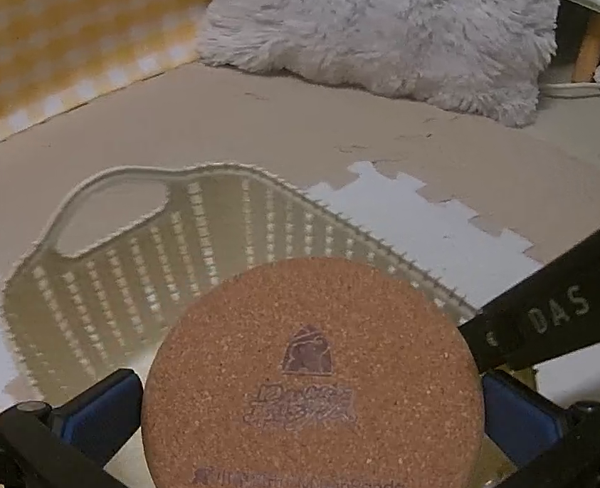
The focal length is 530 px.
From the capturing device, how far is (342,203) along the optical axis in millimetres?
380

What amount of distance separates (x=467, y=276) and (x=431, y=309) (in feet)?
0.627

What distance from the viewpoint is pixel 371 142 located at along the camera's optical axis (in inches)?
17.30

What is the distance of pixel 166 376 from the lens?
14.0 centimetres

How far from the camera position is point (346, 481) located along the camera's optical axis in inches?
4.74

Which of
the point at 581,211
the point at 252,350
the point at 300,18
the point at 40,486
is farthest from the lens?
the point at 300,18

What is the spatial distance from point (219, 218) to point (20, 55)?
0.321m

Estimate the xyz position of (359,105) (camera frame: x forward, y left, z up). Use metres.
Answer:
(0.490, -0.056, 0.131)

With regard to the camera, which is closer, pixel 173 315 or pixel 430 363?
pixel 430 363

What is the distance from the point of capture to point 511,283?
0.320m

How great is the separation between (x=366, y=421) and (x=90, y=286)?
15.8cm

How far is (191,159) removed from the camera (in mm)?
424

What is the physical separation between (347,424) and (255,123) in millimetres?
373

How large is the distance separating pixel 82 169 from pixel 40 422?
1.216 ft

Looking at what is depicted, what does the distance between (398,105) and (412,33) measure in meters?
0.075

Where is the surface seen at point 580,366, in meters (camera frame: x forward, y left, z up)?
(0.269, -0.161, -0.070)

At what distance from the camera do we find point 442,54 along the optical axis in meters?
0.446

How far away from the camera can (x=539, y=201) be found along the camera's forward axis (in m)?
0.383

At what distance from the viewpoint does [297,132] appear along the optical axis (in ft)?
1.488

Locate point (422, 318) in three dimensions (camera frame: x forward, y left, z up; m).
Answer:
(0.145, -0.034, -0.021)

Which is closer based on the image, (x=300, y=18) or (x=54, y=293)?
(x=54, y=293)

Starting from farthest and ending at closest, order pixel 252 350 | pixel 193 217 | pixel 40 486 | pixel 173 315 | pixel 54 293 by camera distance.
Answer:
pixel 173 315
pixel 193 217
pixel 54 293
pixel 252 350
pixel 40 486

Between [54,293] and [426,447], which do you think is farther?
[54,293]
